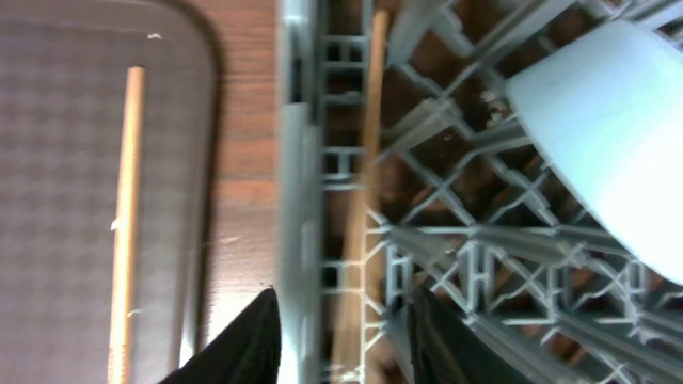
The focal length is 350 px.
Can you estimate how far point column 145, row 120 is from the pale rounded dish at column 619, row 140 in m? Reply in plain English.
The Euclidean distance from the pale rounded dish at column 619, row 140 to point column 145, row 120 measures 0.234 m.
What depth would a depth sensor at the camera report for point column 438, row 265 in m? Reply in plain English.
The z-distance from the camera to point column 438, row 265 is 0.206 m.
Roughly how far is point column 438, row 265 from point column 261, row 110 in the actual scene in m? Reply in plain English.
The estimated distance from point column 261, row 110 to point column 438, row 265 is 0.143 m.
